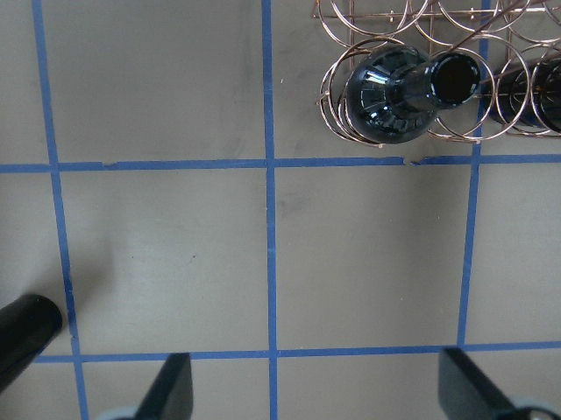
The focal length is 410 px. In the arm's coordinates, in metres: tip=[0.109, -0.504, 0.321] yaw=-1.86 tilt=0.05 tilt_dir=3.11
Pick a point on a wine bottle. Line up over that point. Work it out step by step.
Wine bottle: at (398, 89)
Where the gripper would land: (289, 221)
Offset right in the image ≈ 0.065 m
Offset up in the image ≈ 0.119 m
Image right, in the arm's axes = (cos(yaw), sin(yaw)) = (cos(-1.86), sin(-1.86)) = (-0.285, -0.958)
Image up, in the arm's axes = (-sin(yaw), cos(yaw)) = (0.958, -0.285)
Move = offset right · image right + offset up · image up = 0.065 · (-0.285, -0.958) + 0.119 · (0.958, -0.285) = (0.095, -0.096) m
Goal = tip + move = (0.109, -0.504) + (0.095, -0.096) = (0.204, -0.600) m
Distance to move = √(0.095² + (-0.096)²) = 0.135 m
Lined up before moving (within 0.02 m)? 0.135 ≥ 0.02, so no
